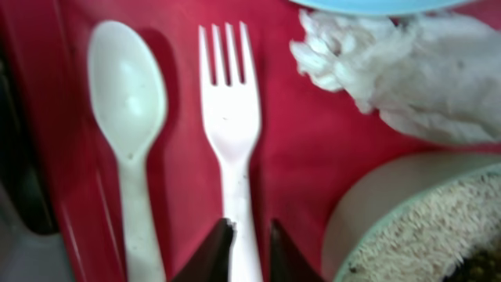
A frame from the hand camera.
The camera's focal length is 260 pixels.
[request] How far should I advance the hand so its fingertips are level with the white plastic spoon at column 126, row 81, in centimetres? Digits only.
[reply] 3.5
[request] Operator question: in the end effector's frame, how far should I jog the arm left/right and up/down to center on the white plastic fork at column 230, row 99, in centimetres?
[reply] 0.8 to the left, 4.0 up
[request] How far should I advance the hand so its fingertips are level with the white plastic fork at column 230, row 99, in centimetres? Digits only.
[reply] 3.6
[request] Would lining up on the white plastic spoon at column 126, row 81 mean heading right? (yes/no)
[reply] no
